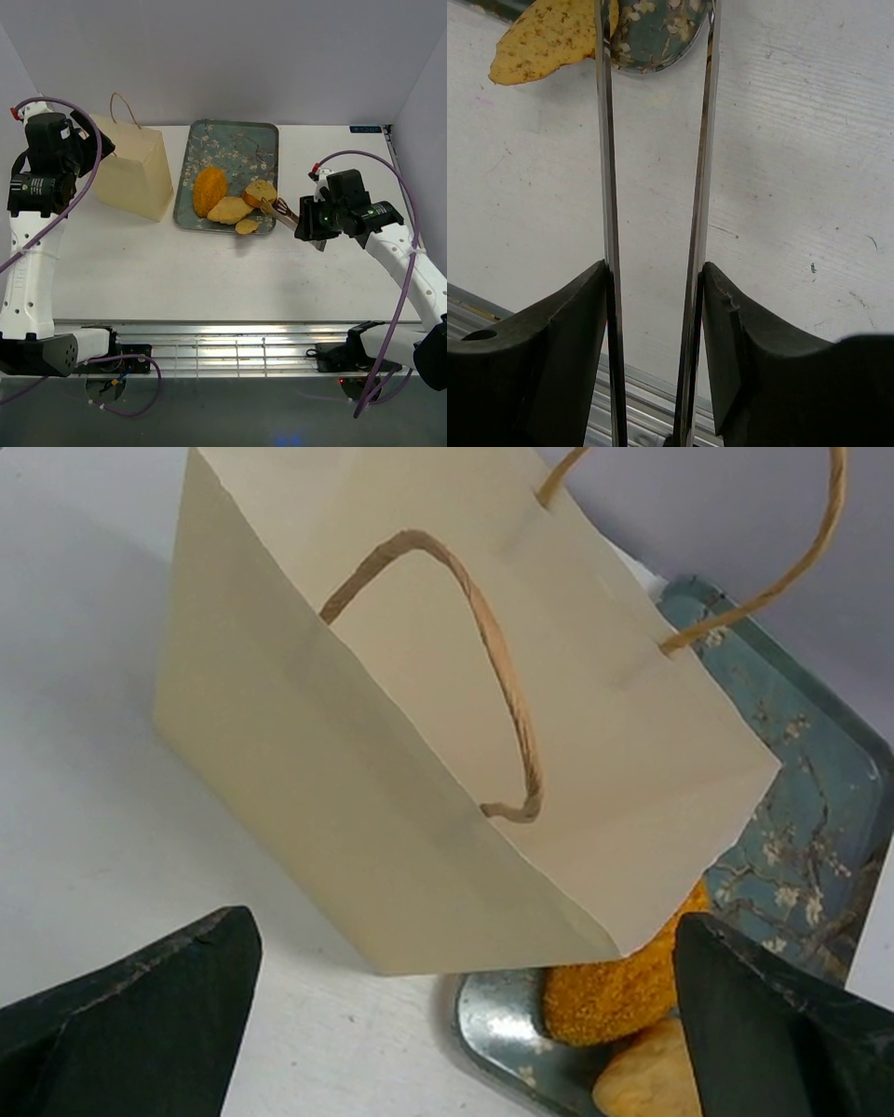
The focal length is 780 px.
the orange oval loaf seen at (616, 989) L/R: right
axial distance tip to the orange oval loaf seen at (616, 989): 165 mm
